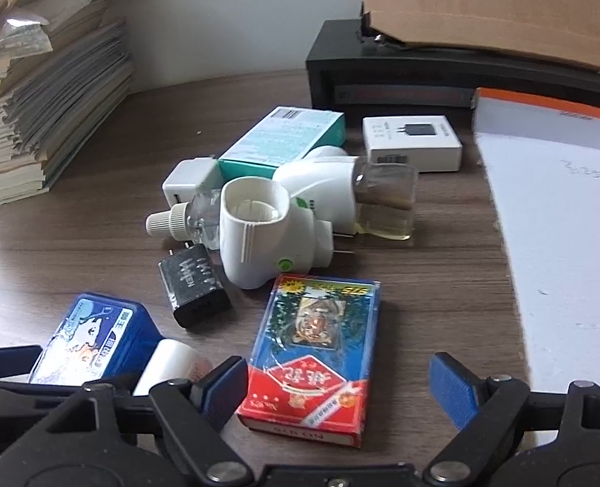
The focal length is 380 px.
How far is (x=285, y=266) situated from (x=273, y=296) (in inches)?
0.76

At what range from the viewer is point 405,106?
1.312 ft

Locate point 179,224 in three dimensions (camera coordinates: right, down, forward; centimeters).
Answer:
(-8.6, -1.5, 26.5)

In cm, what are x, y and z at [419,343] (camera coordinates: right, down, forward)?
(6.5, 5.4, 19.6)

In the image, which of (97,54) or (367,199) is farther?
(97,54)

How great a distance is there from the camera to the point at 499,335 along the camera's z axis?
19.0cm

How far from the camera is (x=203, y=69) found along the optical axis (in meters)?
0.566

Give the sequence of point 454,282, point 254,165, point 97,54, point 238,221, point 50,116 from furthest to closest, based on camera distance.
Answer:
1. point 97,54
2. point 50,116
3. point 254,165
4. point 454,282
5. point 238,221

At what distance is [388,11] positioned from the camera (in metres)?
0.330

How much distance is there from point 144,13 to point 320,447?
24.99 inches

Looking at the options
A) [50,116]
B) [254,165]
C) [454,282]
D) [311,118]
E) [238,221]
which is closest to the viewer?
[238,221]

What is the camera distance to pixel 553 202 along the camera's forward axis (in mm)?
259

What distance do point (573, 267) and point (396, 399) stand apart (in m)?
0.156

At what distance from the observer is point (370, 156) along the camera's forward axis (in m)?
0.301

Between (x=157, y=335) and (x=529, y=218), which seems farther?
(x=529, y=218)

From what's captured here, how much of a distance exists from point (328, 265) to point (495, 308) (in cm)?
10.5

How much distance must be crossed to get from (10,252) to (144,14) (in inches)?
16.41

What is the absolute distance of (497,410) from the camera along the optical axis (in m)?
0.069

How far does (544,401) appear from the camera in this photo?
0.074m

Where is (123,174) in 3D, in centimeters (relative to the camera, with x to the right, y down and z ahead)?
(-19.2, -7.7, 38.1)

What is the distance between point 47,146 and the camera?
1.227ft

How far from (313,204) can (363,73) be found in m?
0.207

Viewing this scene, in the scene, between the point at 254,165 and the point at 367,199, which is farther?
the point at 254,165
